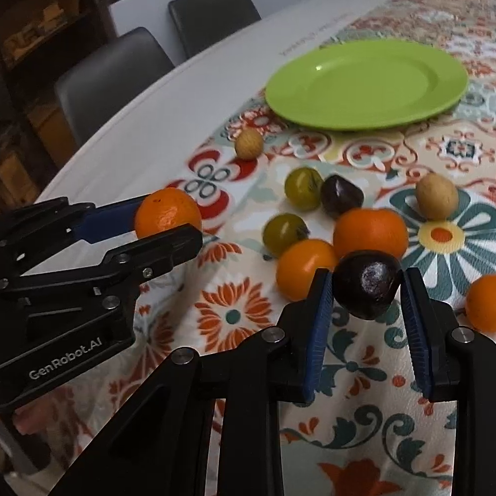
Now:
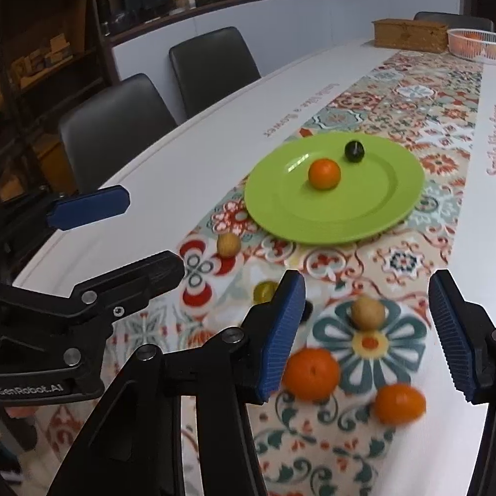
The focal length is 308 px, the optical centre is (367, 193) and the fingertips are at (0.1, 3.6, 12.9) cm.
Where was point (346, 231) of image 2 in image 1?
[390, 117]
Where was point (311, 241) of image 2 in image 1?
[351, 126]
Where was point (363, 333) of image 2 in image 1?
[431, 224]
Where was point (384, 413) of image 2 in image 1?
[481, 320]
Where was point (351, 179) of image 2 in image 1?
[386, 76]
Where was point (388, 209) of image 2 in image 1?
[433, 97]
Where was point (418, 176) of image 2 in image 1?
[460, 71]
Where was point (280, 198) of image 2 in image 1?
[308, 94]
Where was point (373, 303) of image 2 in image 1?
[443, 179]
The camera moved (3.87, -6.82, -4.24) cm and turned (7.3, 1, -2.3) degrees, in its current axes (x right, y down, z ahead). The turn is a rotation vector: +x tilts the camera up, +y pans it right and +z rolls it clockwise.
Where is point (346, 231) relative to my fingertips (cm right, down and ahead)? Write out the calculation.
Same point in image 1: (390, 117)
Lens distortion: small
Without the rotation = (390, 117) rotated by (-7.3, -1, 2.3) degrees = (386, 158)
Shift in y = 158 - 231 = -73 px
Pixels from centre = 158 - 193 = -35 px
Depth = (focal length * move down - pixels from centre * move ahead) / shift = (308 * (-6.82) - (-35) * (-4.24)) / (-73) = (-2100.56 - 148.4) / (-73) = -2248.96 / (-73) = 30.8 cm
Right of the camera = (x - centre x) * depth / focal length = (346 - 367) * 30.8 / 308 = -2.1 cm
Down from the camera = (y - centre y) * depth / focal length = (231 - 193) * 30.8 / 308 = 3.8 cm
From the fingertips = (right, down, depth) - fingertips = (-2.1, 3.8, 30.8) - (0.1, 3.6, 12.9) = (-2.2, 0.2, 17.9) cm
Between the fingers? no
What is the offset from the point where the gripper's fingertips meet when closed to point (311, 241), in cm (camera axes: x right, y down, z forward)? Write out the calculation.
Same point in image 1: (351, 126)
Lens distortion: small
Without the rotation = (351, 126) rotated by (-7.3, -1, 2.3) degrees = (348, 165)
Shift in y = 165 - 241 = -76 px
Pixels from centre = 165 - 193 = -28 px
Depth = (focal length * move down - pixels from centre * move ahead) / shift = (308 * (-6.82) - (-28) * (-4.24)) / (-76) = (-2100.56 - 118.72) / (-76) = -2219.28 / (-76) = 29.2 cm
Right of the camera = (x - centre x) * depth / focal length = (311 - 367) * 29.2 / 308 = -5.3 cm
Down from the camera = (y - centre y) * depth / focal length = (241 - 193) * 29.2 / 308 = 4.6 cm
From the fingertips = (right, down, depth) - fingertips = (-5.3, 4.6, 29.2) - (0.1, 3.6, 12.9) = (-5.4, 1.0, 16.3) cm
Between the fingers? no
